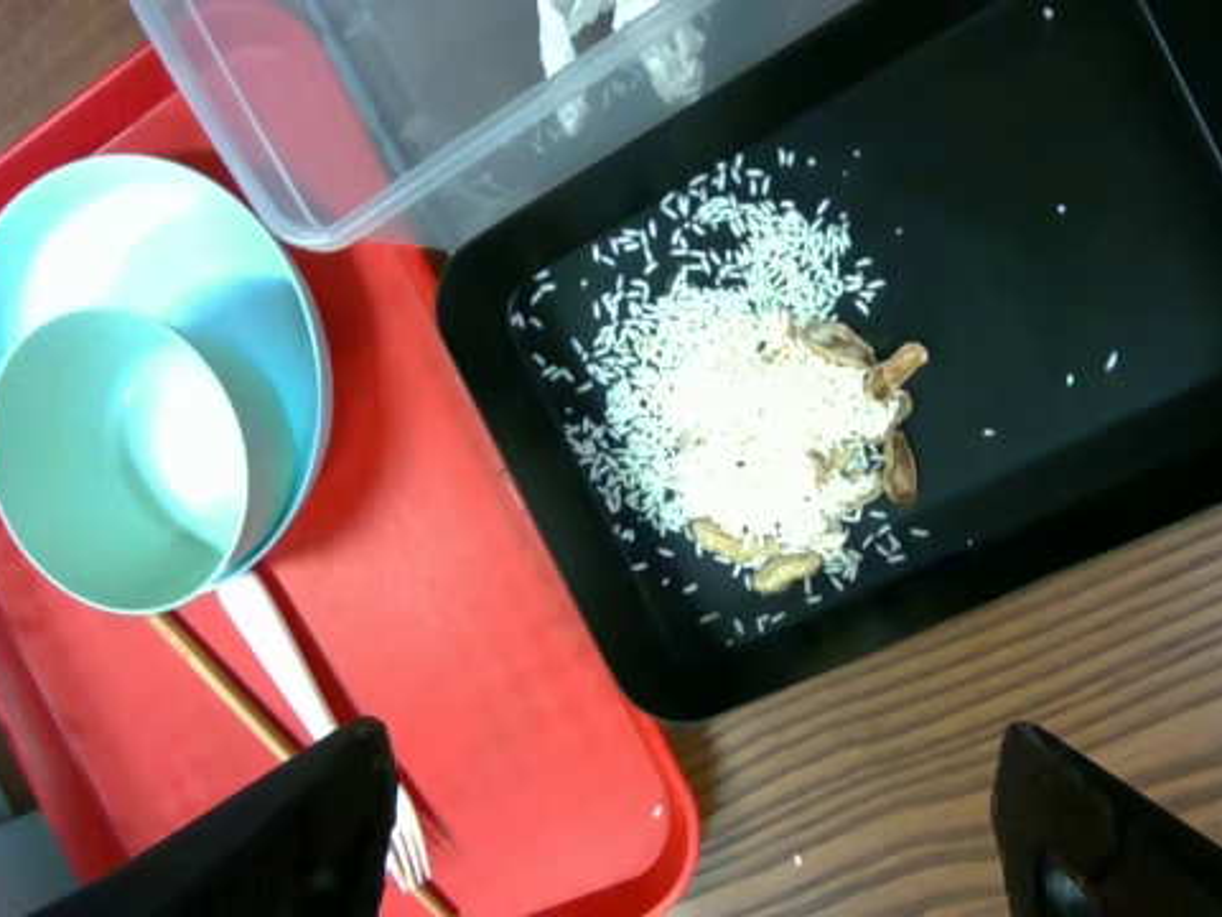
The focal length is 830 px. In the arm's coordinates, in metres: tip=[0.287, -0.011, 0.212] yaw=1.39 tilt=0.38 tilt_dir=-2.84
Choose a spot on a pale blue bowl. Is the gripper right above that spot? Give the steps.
Pale blue bowl: at (126, 238)
Where the gripper would land: (800, 500)
Gap right in the image ~ -0.287 m
Gap up in the image ~ 0.103 m
Image right, in the arm's axes = (cos(yaw), sin(yaw)) = (cos(1.39), sin(1.39)) = (0.180, 0.984)
Image up, in the arm's axes = (-sin(yaw), cos(yaw)) = (-0.984, 0.180)
Move = gap right * image right + gap up * image up = -0.287 * (0.180, 0.984) + 0.103 * (-0.984, 0.180) = (-0.153, -0.264) m
Goal = tip + move = (0.287, -0.011) + (-0.153, -0.264) = (0.134, -0.275) m
Length of the move = sqrt((-0.153)**2 + (-0.264)**2) = 0.305 m
Lined up (within 0.02 m)? 0.305 >= 0.02, so no
